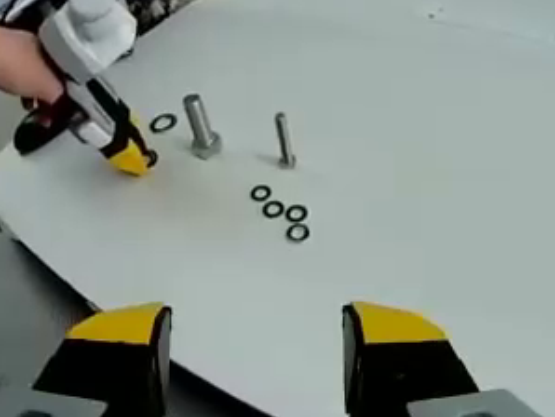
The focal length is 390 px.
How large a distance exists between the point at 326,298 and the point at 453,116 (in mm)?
248

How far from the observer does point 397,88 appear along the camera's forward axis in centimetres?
43.4

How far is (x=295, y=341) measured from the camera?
269 mm

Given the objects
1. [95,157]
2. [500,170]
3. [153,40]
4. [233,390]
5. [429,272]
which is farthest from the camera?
[153,40]

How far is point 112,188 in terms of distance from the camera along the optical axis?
1.288ft

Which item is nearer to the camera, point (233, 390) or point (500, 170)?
point (233, 390)

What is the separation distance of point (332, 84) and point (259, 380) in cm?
34.7

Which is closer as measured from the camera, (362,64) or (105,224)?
(105,224)

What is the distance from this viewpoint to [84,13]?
0.251m

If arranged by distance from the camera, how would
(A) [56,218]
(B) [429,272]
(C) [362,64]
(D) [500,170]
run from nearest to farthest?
1. (B) [429,272]
2. (D) [500,170]
3. (A) [56,218]
4. (C) [362,64]

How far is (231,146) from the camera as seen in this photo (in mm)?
412

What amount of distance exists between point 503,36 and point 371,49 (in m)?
0.220

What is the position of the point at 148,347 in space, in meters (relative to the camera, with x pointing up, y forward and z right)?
(-0.035, 0.087, -0.030)

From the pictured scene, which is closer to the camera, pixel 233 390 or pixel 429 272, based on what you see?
pixel 233 390

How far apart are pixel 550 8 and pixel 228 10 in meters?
0.631

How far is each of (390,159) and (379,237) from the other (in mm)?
91

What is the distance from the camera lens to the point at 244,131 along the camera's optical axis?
1.393 feet

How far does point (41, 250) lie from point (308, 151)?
0.292 meters

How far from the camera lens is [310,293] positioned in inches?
11.51

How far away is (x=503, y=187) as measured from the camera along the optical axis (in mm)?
320

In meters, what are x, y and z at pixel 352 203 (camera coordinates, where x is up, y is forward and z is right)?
(0.003, 0.340, 0.066)

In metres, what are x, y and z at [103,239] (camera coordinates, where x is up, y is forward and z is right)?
(-0.035, 0.350, -0.165)

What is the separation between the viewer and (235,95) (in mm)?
472
